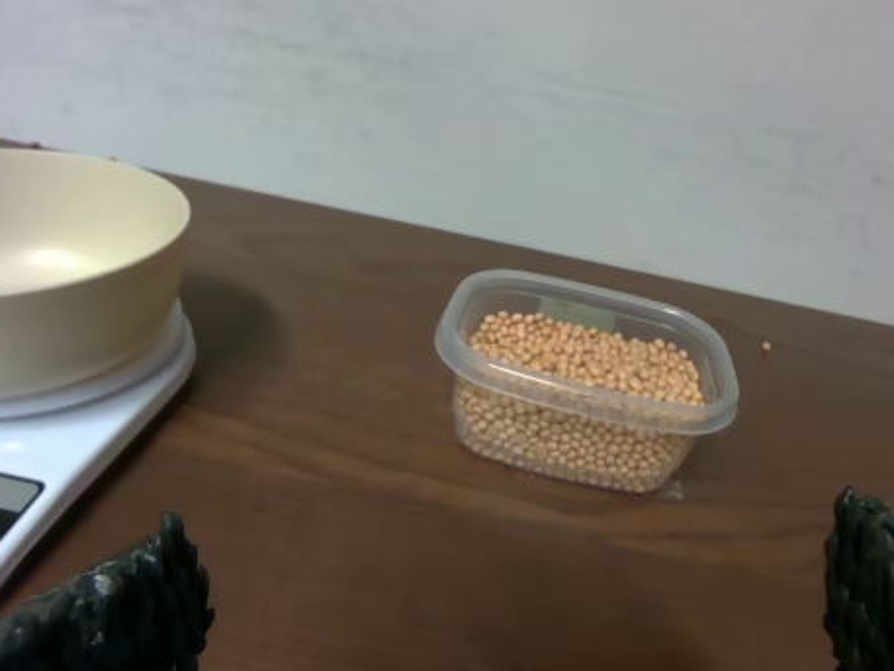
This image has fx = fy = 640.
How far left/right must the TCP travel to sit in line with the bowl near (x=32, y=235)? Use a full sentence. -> The lateral offset of the bowl near (x=32, y=235) from the gripper fingertips is 265mm to the left.
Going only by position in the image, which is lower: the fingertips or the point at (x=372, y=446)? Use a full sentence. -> In the image, the fingertips appear lower than the point at (x=372, y=446).
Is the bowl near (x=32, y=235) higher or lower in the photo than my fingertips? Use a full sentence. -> In the photo, the bowl near (x=32, y=235) appears higher than the fingertips.
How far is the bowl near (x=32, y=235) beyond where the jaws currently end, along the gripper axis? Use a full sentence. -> Along the tool axis, the bowl near (x=32, y=235) sits beyond the tool tip by 276mm.
